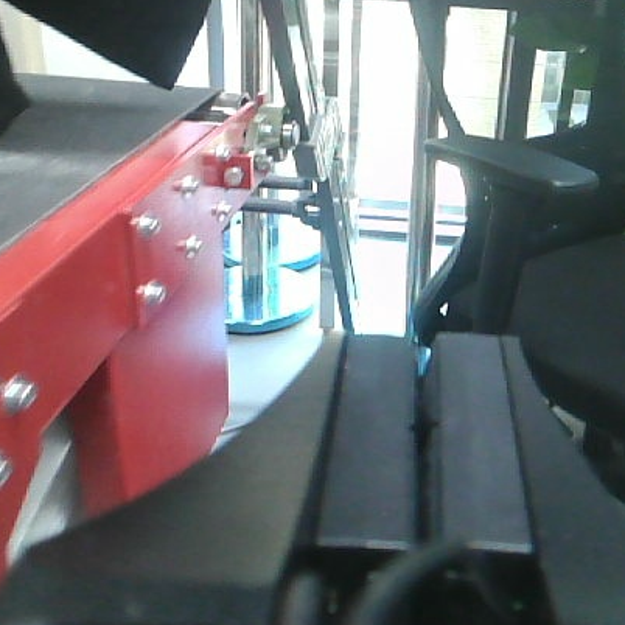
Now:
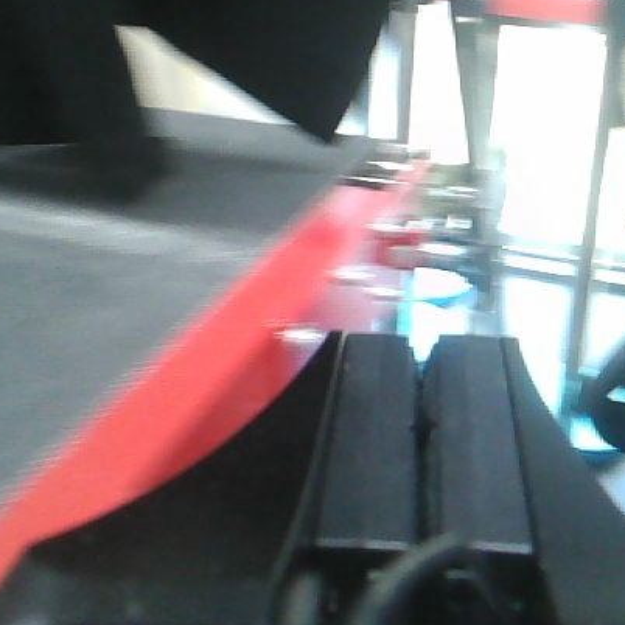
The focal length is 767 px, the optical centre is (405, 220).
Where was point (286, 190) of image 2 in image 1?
[136, 126]
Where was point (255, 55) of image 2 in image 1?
[99, 10]
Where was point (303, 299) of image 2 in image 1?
[154, 196]
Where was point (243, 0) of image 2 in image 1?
out of view
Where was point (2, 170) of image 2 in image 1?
out of view
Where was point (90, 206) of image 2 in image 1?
out of view
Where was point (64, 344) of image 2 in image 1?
out of view
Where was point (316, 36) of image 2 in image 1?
out of view
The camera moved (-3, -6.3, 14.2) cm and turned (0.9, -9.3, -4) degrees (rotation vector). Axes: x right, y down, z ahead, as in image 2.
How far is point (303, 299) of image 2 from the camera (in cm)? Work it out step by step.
Same point in image 1: (154, 196)
Lens distortion: small
With the camera's turn undone = (154, 196) rotated by (-0.9, 9.3, 4) degrees = (288, 196)
Disparity in y = 196 - 299 = -103 px
Pixels from centre = 196 - 220 = -24 px
Depth = (focal length * move down - pixels from centre * move ahead) / disparity = (767 * (-6.3) - (-24) * 14.2) / (-103) = (-4832.1 - (-340.8)) / (-103) = -4491.3 / (-103) = 43.6 cm
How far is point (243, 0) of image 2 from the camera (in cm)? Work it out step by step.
Same point in image 1: out of view, so can't triangulate
Estimated depth: about 50.3 cm
